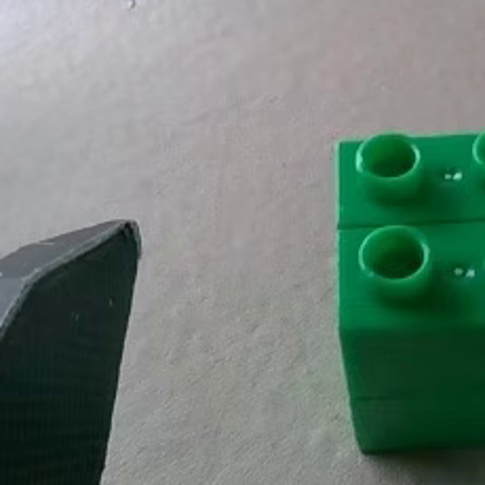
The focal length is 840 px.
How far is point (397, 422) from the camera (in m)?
0.124
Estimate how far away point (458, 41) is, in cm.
19.0
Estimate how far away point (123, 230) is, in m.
0.096
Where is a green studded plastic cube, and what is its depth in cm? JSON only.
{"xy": [462, 292], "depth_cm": 10.6}
